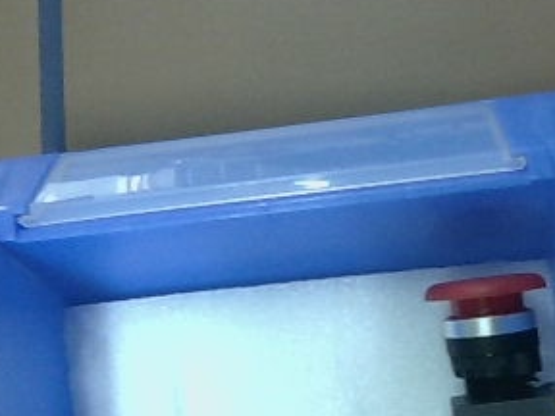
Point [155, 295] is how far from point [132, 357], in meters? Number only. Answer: 0.024
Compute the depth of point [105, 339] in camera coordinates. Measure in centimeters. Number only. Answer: 33.2
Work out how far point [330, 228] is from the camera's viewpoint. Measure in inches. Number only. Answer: 11.5
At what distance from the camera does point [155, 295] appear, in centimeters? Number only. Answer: 33.2
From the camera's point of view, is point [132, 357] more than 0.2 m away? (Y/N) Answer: Y
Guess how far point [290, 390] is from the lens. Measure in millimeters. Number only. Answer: 315
